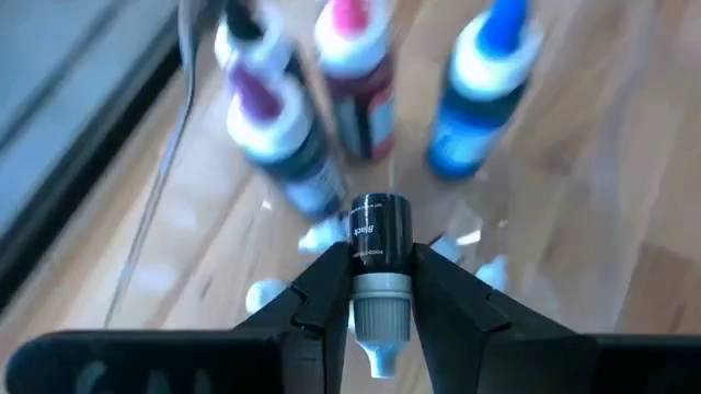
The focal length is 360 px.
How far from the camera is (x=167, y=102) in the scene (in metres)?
0.260

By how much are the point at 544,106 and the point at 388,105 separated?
120mm

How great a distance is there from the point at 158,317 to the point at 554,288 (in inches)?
8.99

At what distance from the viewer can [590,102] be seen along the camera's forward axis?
0.221 m

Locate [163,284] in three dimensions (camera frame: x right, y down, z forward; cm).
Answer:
(-11.7, 5.2, 21.7)

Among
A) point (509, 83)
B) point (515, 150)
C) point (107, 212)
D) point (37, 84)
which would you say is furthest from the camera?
point (37, 84)

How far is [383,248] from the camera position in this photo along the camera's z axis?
3.74 inches

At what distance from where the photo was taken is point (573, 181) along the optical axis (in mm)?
207

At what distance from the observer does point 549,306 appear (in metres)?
0.188

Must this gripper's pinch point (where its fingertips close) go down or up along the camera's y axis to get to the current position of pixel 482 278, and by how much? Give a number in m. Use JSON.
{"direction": "down", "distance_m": 0.024}

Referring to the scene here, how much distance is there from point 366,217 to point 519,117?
171 millimetres

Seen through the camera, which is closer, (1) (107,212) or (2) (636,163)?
(2) (636,163)

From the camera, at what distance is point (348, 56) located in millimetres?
130

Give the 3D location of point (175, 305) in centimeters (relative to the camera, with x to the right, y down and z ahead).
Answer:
(-10.7, 6.4, 21.2)

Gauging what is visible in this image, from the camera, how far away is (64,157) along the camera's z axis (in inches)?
9.39

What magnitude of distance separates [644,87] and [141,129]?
33.8 cm

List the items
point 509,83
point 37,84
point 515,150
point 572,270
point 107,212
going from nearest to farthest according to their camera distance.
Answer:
1. point 509,83
2. point 572,270
3. point 515,150
4. point 107,212
5. point 37,84

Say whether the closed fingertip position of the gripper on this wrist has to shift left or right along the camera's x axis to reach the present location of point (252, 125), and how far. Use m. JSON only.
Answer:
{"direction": "left", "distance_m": 0.046}

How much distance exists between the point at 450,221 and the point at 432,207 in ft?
0.045

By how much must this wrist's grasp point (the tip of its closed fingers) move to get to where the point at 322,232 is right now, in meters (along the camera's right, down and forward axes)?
(-0.027, -0.001, 0.092)

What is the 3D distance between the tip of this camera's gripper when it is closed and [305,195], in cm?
7.2

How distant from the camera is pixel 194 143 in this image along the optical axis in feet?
0.808

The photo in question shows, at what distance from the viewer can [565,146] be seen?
0.214 m

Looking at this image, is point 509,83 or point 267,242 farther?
point 267,242

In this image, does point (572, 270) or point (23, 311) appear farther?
point (23, 311)

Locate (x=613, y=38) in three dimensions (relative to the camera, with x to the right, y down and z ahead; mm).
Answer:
(173, -107, 233)

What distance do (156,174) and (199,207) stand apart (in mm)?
43
